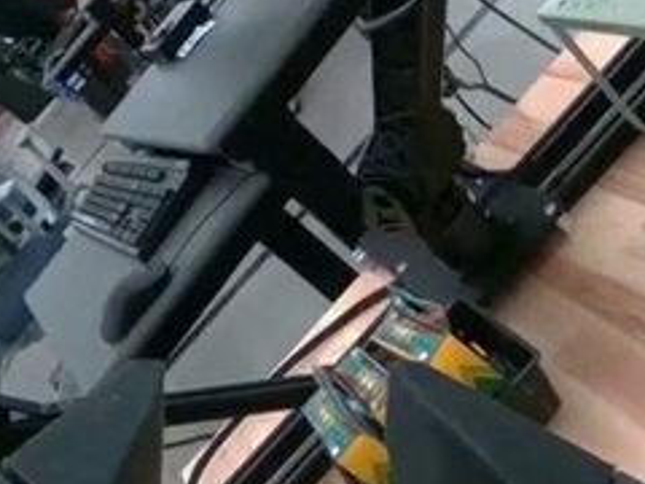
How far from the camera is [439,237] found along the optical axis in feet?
2.369

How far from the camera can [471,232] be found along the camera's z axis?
72.7 centimetres

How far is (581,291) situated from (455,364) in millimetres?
140

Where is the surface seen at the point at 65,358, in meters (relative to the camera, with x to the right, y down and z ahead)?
(-0.361, 0.164, 1.186)

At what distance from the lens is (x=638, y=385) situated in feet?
1.907

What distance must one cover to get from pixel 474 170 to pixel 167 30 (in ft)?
2.754

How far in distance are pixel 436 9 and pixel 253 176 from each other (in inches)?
23.48

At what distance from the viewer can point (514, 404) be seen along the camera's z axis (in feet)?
1.954

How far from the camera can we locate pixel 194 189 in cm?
119.0

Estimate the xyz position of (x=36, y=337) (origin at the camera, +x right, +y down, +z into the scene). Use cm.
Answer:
(-104.9, 34.9, 308.1)

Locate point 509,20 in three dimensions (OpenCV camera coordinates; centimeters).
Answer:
(58.5, -71.3, 292.5)

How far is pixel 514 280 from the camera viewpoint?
0.731 m

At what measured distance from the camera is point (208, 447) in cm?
88.3

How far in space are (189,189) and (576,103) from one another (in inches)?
22.21

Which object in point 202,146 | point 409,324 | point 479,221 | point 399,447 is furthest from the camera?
point 202,146

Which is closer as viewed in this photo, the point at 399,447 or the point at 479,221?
the point at 399,447

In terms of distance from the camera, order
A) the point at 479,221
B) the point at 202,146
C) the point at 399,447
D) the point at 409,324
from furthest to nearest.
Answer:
the point at 202,146
the point at 479,221
the point at 409,324
the point at 399,447

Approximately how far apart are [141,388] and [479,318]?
22.67 inches

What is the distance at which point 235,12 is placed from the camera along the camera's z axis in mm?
1369

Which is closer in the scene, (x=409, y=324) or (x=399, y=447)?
(x=399, y=447)

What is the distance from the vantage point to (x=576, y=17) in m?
0.639

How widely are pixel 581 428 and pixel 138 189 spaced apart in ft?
2.845
